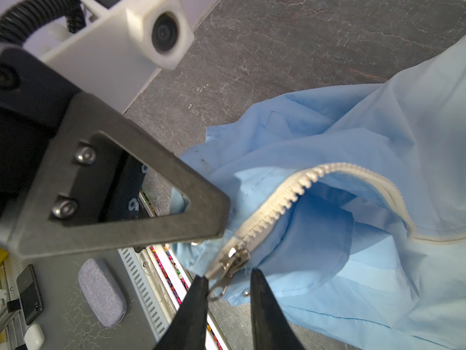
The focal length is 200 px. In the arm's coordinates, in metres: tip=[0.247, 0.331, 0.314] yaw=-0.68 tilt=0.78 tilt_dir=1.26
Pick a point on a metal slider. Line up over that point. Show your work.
Metal slider: pixel (233, 258)
Spot straight below the gripper: (281, 237)
Gap right in the image ≈ 0.008 m (measured parallel to the ground, though from here the point appears left of the landing spot)
Gap up in the image ≈ 0.012 m (measured parallel to the ground, though from here the point appears below the landing spot)
Image right, in the arm's axes = (cos(yaw), sin(yaw)) = (cos(-0.68), sin(-0.68)) = (0.778, -0.629)
Image up, in the arm's axes = (-sin(yaw), cos(yaw)) = (0.629, 0.778)
Move = gap right * image right + gap up * image up = 0.008 * (0.778, -0.629) + 0.012 * (0.629, 0.778) = (0.014, 0.004) m
Target = tip + move = (0.247, 0.331) + (0.014, 0.004) = (0.261, 0.335) m
Distance to move = sqrt(0.014^2 + 0.004^2) = 0.015 m
Lined up before the move (within 0.02 m)? 0.015 < 0.02, so yes
